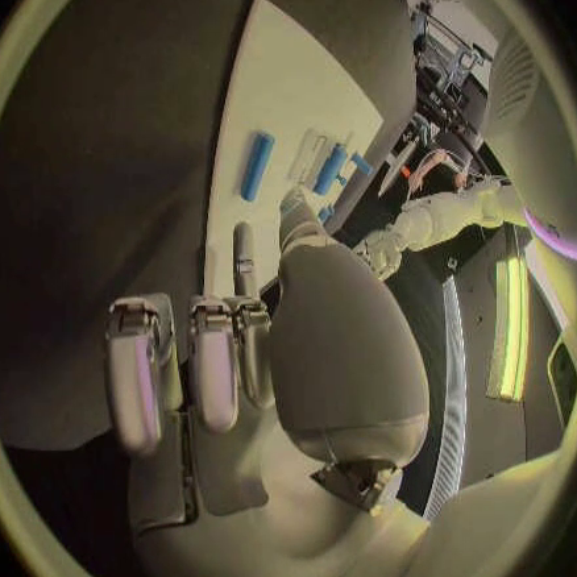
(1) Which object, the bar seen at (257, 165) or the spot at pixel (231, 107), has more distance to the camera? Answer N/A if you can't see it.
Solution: I'd go with the bar seen at (257, 165).
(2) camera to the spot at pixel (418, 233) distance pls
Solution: Its depth is about 39.0 cm.
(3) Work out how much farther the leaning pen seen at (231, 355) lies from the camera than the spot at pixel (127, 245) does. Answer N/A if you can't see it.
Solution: N/A
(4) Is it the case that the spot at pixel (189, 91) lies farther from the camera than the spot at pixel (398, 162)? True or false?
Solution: false
